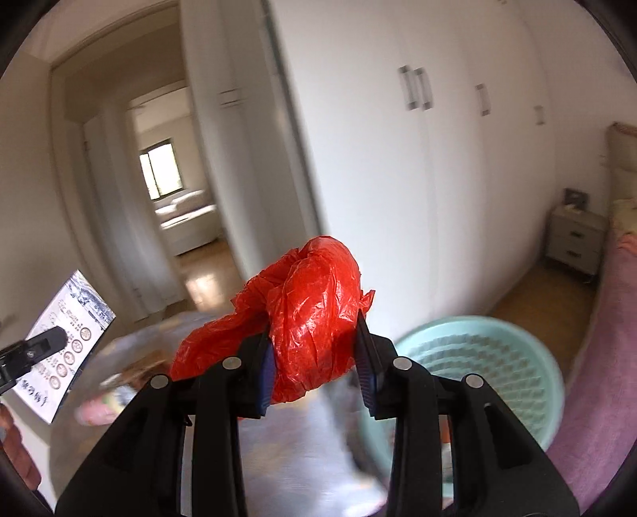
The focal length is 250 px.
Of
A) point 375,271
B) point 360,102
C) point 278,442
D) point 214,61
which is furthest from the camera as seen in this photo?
point 214,61

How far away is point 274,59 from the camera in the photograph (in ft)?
1.20

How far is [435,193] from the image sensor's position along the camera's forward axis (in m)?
0.62

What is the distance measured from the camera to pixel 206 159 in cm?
84.0

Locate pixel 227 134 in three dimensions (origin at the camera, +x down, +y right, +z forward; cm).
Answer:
(-49.3, -36.2, 84.4)

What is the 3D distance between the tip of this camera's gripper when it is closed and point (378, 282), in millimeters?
512

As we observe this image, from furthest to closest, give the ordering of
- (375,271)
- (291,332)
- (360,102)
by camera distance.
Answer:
(375,271)
(360,102)
(291,332)

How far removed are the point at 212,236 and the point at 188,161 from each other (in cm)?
194.1

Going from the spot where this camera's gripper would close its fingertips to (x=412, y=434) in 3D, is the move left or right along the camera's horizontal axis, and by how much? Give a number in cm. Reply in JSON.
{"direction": "right", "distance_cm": 2.2}

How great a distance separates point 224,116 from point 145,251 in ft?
5.49

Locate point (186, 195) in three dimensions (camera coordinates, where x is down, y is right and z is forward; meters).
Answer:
(-1.136, -2.426, 3.927)

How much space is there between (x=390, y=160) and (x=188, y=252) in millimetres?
3570

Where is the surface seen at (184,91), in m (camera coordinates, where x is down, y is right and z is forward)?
(-2.514, -2.033, 2.652)

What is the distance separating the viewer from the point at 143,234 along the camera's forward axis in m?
1.79

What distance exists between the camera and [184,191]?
167.18 inches

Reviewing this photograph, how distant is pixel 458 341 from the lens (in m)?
0.31

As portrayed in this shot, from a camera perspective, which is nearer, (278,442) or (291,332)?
(291,332)

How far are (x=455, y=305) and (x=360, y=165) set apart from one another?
70.8 centimetres

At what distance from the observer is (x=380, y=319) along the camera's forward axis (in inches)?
26.40

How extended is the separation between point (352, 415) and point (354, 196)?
41.3 cm

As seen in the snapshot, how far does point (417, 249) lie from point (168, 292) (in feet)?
7.44

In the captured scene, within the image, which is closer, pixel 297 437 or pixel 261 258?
pixel 297 437

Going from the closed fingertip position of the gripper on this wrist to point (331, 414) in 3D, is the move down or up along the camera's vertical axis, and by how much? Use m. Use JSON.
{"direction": "down", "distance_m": 0.160}

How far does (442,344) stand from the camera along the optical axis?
31.3 centimetres

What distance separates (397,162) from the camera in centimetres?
52.9

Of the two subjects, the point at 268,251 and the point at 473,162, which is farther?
the point at 268,251

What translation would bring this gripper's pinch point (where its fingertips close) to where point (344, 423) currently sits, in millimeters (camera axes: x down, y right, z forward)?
(184, 33, 142)
